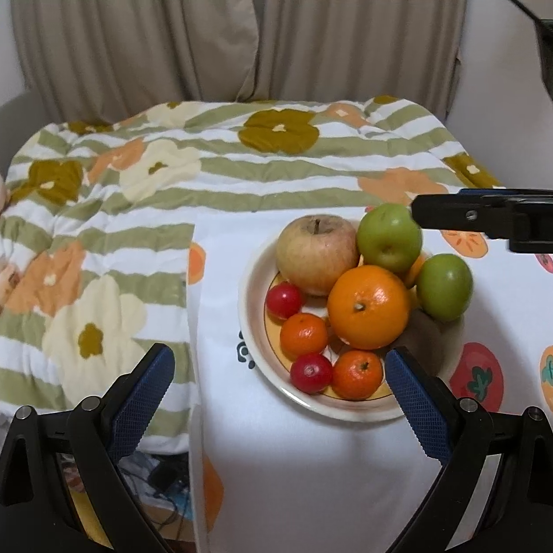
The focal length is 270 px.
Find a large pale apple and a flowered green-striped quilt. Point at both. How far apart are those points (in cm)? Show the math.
Large pale apple: at (315, 249), depth ≈ 20.2 cm
Flowered green-striped quilt: at (96, 227), depth ≈ 58.0 cm
Difference across the image ≈ 50.9 cm
Depth difference = 58.0 − 20.2 = 37.8 cm
Distance = √(difference across the image² + depth difference²) = √(50.9² + 37.8²) = 63.4 cm
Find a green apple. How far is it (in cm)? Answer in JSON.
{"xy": [389, 239], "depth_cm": 18.4}
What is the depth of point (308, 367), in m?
0.175
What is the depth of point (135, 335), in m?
0.434
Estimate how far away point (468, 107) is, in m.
0.932
